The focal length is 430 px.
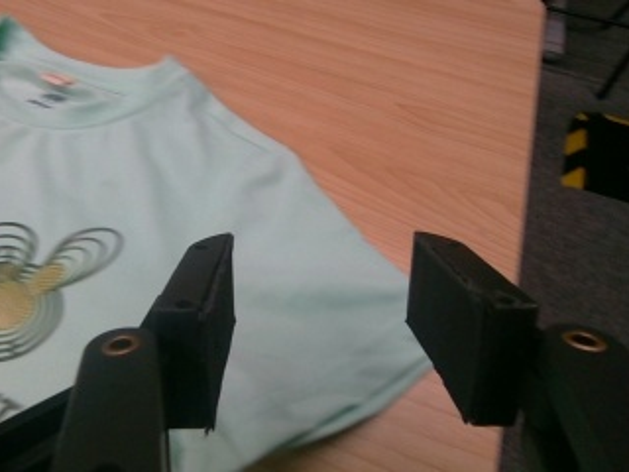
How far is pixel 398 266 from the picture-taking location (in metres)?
0.201

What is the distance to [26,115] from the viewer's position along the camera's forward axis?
22.8cm

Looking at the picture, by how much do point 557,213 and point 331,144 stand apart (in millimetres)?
1052

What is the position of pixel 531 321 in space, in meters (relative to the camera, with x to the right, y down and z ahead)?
(0.035, 0.014, 0.072)

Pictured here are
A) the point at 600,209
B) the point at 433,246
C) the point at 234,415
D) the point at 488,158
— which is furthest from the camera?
the point at 600,209

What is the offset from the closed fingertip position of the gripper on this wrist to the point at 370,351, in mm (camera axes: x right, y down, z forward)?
(22, 40, 63)

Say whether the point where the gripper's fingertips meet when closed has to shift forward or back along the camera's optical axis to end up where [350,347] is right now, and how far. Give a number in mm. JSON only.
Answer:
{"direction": "forward", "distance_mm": 63}

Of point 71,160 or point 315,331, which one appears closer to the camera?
point 315,331

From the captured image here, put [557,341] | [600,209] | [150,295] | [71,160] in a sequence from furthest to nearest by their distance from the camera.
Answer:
[600,209]
[71,160]
[150,295]
[557,341]

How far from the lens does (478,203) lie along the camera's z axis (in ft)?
0.748

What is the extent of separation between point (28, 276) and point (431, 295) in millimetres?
170

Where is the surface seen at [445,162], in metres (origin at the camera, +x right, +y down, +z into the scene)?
(0.072, -0.041, 0.243)

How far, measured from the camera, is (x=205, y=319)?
0.070m

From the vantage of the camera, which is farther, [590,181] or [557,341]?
[590,181]

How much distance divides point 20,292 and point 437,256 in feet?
0.560

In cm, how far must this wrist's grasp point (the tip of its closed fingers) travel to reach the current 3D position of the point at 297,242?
9.0

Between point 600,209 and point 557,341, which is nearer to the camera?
point 557,341

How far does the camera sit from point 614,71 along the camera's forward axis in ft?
4.723

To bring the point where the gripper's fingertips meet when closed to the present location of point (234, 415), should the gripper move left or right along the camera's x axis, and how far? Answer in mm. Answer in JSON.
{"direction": "left", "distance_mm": 30}

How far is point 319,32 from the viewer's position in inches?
12.09

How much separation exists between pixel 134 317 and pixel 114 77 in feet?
0.537

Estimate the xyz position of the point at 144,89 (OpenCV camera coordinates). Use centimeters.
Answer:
(-10.3, -8.9, 25.1)

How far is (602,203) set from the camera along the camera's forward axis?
1.143 m

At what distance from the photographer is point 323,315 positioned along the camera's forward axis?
0.599 ft

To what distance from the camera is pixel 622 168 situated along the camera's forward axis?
1215mm

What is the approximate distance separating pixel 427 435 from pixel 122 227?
156 mm
